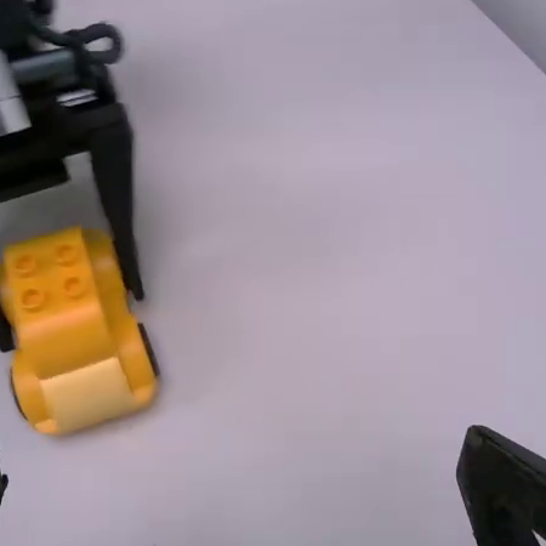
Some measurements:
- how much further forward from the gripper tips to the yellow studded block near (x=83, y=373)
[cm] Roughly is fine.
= 9
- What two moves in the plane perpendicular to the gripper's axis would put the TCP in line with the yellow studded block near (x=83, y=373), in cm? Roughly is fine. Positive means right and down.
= (-6, 4)
